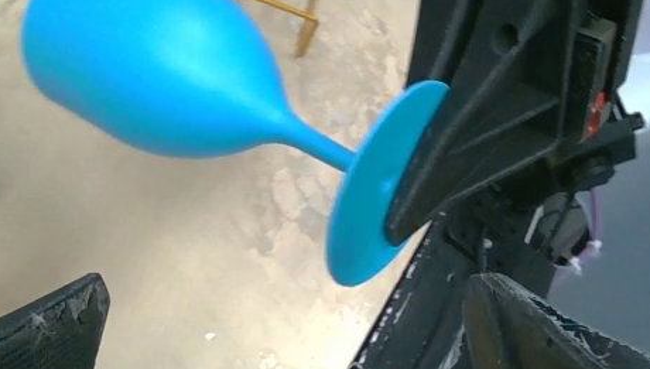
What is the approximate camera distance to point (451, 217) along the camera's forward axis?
1.762 ft

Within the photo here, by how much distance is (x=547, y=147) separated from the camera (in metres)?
0.233

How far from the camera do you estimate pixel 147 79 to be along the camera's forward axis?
0.225 metres

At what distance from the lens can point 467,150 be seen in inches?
8.54

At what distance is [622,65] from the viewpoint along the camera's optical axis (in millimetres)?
216

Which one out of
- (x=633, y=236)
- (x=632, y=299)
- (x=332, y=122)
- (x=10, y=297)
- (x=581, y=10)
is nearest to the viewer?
(x=581, y=10)

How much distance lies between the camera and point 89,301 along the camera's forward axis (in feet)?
0.442

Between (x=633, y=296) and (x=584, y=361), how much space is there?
0.566 m

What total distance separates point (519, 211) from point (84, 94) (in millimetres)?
429

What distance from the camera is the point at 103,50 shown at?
228 mm

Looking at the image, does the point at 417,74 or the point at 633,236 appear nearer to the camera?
the point at 417,74

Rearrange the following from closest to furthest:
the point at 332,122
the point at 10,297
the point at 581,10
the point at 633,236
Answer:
the point at 581,10 < the point at 10,297 < the point at 332,122 < the point at 633,236

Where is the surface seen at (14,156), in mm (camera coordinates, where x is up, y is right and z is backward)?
(19, -213, -416)

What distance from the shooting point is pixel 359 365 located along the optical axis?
451mm

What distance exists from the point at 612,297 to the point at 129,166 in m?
0.454

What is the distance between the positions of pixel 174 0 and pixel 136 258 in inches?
9.30

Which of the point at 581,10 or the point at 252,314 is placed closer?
the point at 581,10

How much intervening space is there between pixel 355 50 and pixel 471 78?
1.310 ft

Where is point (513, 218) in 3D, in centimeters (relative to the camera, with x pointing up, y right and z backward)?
(-3.1, 17.5, -56.0)

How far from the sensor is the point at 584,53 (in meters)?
0.205

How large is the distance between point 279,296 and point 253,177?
97mm

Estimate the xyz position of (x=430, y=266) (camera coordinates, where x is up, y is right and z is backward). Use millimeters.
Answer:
(-69, 89, -512)

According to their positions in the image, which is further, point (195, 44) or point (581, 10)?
point (195, 44)
